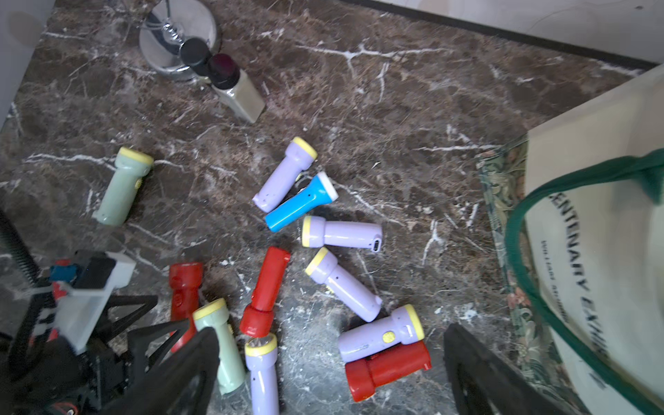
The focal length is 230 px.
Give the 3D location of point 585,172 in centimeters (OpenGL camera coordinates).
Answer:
(20.9, 2.6, -19.0)

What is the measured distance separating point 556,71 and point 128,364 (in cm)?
73.1

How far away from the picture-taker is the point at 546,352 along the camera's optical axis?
0.300 meters

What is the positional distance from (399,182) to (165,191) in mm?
406

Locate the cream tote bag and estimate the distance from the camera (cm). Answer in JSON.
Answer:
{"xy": [592, 233], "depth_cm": 19.4}

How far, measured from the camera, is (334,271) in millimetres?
339

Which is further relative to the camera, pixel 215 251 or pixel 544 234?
pixel 215 251

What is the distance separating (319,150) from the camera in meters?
0.401

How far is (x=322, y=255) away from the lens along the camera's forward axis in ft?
1.112

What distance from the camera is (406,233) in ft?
1.239

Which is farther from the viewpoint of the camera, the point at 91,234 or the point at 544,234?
the point at 91,234

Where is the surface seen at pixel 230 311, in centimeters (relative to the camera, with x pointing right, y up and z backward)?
(-16.3, -16.0, -37.9)

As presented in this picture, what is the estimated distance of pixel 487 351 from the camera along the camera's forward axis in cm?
7.5

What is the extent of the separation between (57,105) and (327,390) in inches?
26.77

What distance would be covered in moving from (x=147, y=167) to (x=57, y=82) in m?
0.270

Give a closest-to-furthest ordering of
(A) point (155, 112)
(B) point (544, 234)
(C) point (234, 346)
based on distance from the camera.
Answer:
(B) point (544, 234) → (C) point (234, 346) → (A) point (155, 112)

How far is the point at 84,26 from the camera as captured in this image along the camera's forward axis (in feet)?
1.486

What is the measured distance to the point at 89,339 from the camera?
0.811ft
